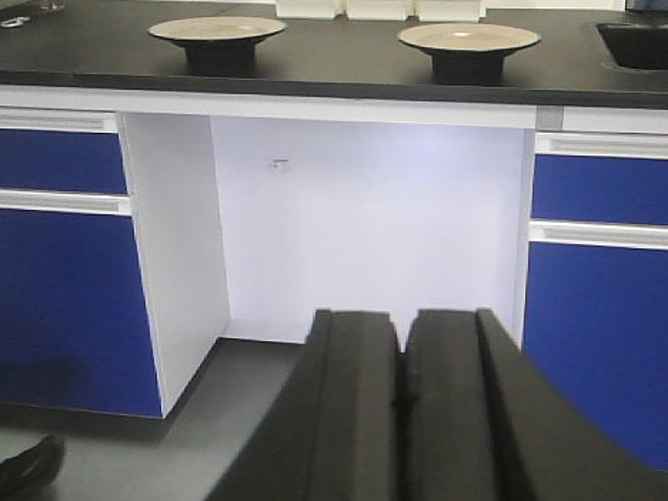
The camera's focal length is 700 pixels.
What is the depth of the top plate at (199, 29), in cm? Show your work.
Actual size ≈ 22.0 cm
Edges: (149, 31), (284, 28)
Apparent size = sqrt((284 - 149)^2 + (31 - 28)^2) = 135 px
Depth = focal length * actual size / apparent size = 700 * 22.0 / 135 = 114.1 cm
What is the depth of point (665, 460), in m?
1.214
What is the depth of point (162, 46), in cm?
129.1
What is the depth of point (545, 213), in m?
1.094
